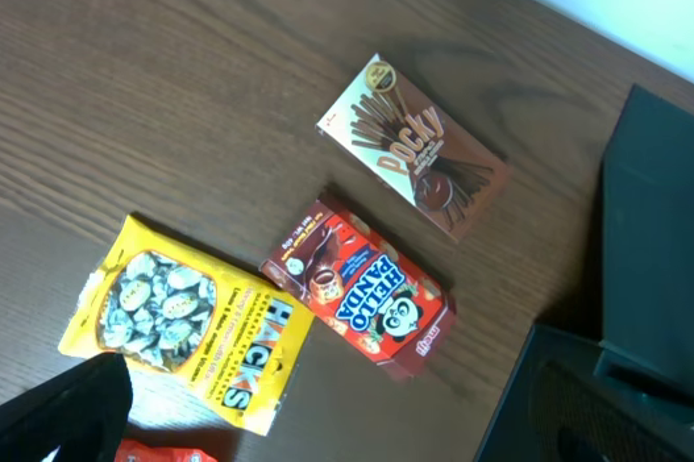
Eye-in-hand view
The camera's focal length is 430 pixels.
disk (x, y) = Disk not visible.
forward gap from the jaw tips along the tool axis to the red Hello Panda box (m) = 0.19
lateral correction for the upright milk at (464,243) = No upright milk in this image.
range to the Pocky box (m) = 0.34
